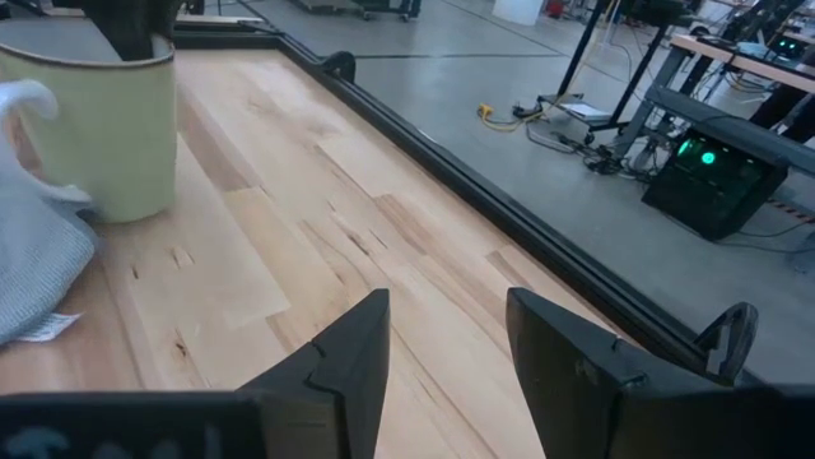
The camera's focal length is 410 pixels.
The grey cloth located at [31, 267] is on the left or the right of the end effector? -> left
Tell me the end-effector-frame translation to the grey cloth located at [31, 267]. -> left by 9.9 inches, down by 2.3 inches, forward by 5.5 inches
